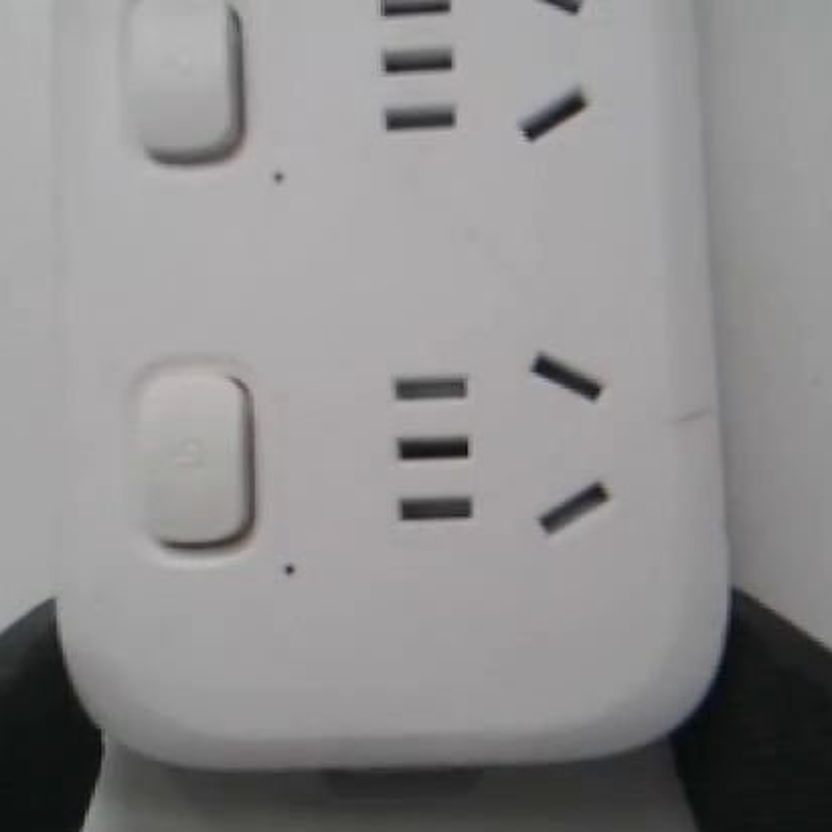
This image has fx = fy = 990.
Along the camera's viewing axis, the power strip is 10 centimeters out.
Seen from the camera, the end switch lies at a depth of 10 centimeters.
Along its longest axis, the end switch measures 2 centimeters.
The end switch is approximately 1 centimeter in width.
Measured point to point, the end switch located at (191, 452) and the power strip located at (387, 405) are 2 centimeters apart.
